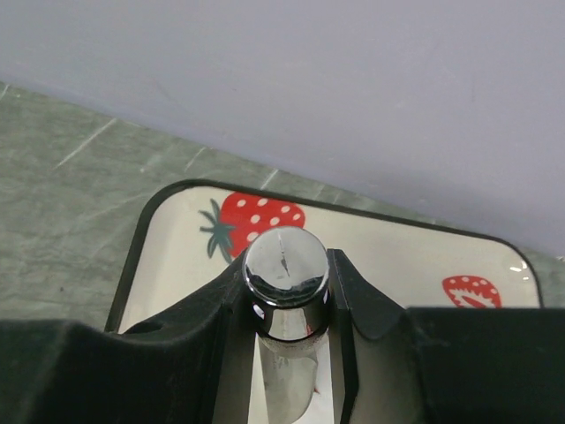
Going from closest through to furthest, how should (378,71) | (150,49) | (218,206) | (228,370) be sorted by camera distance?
(228,370)
(378,71)
(150,49)
(218,206)

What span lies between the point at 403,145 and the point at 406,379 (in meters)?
0.291

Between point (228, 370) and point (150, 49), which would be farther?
point (150, 49)

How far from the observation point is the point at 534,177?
0.975ft

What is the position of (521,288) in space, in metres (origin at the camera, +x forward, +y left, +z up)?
(0.342, -0.224, -0.072)

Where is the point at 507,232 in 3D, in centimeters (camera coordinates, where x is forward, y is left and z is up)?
(37.3, -22.9, -2.1)

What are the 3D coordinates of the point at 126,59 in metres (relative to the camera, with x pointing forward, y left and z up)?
(0.299, 0.118, 0.116)

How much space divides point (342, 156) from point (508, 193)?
0.492ft

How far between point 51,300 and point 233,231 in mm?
136

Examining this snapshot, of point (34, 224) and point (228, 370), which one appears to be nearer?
point (228, 370)

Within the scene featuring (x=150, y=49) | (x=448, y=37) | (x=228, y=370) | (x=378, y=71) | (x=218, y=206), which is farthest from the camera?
(x=218, y=206)

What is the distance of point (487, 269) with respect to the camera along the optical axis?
34.5cm

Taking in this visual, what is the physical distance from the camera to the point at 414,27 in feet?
0.706

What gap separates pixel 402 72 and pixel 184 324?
0.224 meters

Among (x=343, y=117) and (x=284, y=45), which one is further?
(x=343, y=117)

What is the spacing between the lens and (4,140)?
323 millimetres

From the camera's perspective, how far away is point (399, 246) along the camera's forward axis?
340 mm

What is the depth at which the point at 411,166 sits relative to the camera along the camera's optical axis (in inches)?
12.80

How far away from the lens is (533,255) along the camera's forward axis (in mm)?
371

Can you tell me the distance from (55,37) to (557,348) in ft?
1.182

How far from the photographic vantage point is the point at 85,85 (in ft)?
1.104

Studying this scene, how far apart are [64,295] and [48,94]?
18.2 centimetres

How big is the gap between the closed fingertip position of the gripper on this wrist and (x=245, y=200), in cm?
18.7

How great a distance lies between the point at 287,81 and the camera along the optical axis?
27.8cm

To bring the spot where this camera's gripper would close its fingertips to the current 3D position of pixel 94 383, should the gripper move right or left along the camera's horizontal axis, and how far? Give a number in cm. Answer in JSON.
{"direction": "left", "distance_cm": 2.4}

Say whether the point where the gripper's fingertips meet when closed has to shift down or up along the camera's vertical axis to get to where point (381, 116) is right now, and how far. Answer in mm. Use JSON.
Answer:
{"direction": "up", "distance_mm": 90}

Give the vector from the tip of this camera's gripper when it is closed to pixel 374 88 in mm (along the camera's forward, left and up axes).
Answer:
(113, -59, 104)
